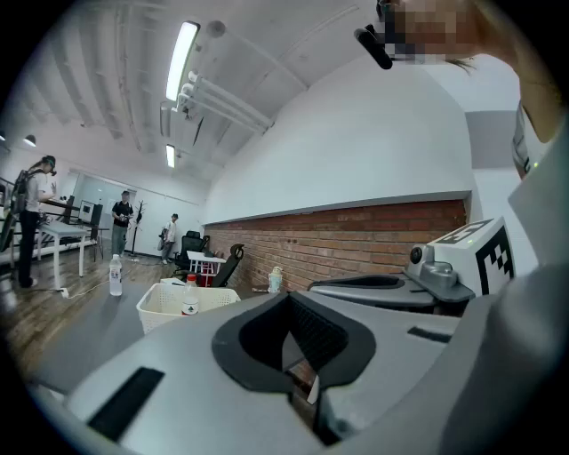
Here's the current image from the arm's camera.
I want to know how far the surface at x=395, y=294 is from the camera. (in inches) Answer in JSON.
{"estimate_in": 3.2}

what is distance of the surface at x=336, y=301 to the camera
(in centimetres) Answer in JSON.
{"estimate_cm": 8.4}

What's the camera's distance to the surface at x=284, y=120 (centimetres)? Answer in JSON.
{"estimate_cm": 148.7}

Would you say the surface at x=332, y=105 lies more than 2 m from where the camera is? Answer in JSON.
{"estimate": false}

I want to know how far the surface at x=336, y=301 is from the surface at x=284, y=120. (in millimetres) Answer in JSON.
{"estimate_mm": 2004}

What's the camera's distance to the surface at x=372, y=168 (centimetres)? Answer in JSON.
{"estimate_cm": 61.5}

